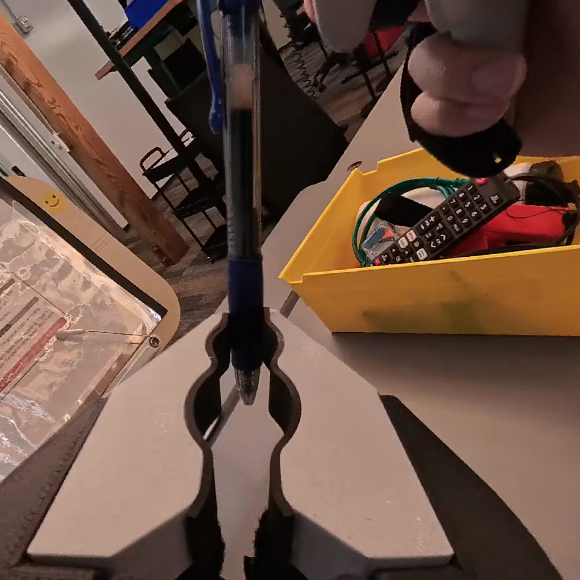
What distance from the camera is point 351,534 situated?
0.206ft

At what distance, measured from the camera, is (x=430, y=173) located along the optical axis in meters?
0.551

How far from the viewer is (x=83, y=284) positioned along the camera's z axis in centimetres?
42.9

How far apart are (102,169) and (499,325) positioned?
9.897 feet

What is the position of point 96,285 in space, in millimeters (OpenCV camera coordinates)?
(-206, -1, 435)

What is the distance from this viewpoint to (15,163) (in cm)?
369.5

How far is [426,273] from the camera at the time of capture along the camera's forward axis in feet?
1.242

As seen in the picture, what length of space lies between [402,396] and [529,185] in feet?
0.758

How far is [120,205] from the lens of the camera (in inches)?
120.55

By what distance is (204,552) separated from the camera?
344mm

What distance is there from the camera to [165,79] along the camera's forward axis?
8.359ft

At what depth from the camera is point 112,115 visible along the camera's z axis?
509.8 cm

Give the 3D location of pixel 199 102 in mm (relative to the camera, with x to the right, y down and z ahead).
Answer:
(-218, -414, 1037)

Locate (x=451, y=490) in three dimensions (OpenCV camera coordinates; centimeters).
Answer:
(2.7, 3.5, 7.3)

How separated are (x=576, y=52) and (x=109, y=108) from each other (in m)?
5.718
